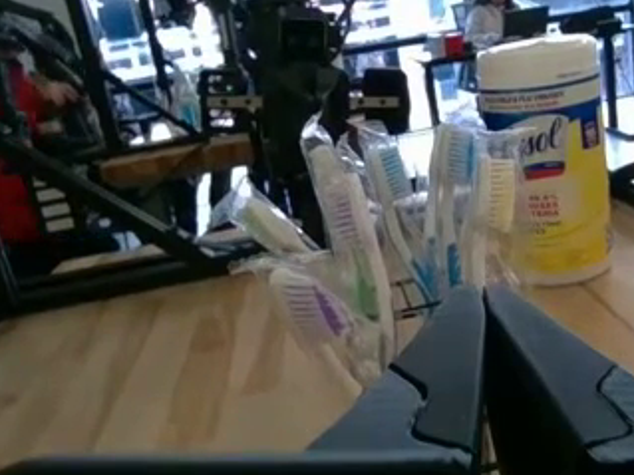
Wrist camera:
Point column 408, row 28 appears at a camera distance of 426 centimeters.
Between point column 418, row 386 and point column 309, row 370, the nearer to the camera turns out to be point column 418, row 386.
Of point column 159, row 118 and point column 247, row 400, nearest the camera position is point column 247, row 400.
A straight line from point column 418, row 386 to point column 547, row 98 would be 48 centimeters long.
